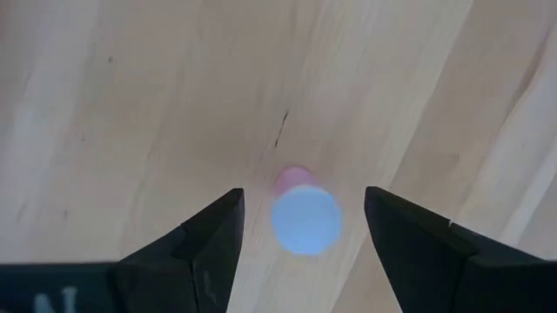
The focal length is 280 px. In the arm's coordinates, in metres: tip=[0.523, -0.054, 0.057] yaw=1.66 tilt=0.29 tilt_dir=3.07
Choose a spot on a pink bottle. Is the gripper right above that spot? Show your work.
Pink bottle: at (303, 211)
Spot straight below the gripper: (304, 204)
Offset right in the picture ≈ -0.001 m
Offset up in the picture ≈ -0.001 m
Picture right, in the arm's axes = (cos(yaw), sin(yaw)) = (cos(1.66), sin(1.66)) = (-0.089, 0.996)
Picture up, in the arm's axes = (-sin(yaw), cos(yaw)) = (-0.996, -0.089)
Move = offset right * picture right + offset up * picture up = -0.001 * (-0.089, 0.996) + (-0.001) * (-0.996, -0.089) = (0.001, -0.001) m
Goal = tip + move = (0.523, -0.054) + (0.001, -0.001) = (0.524, -0.055) m
Distance to move = sqrt(0.001^2 + (-0.001)^2) = 0.001 m
Lined up (within 0.02 m)? 0.001 < 0.02, so yes
